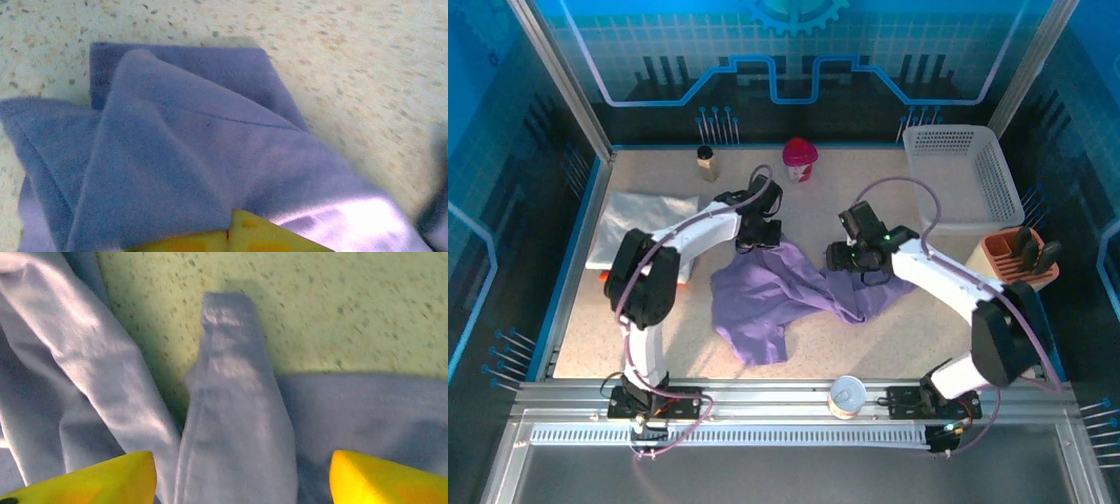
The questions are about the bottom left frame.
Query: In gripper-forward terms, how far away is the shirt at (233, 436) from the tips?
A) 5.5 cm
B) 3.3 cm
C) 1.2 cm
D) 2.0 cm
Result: A
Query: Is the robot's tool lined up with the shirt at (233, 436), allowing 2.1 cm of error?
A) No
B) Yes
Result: A
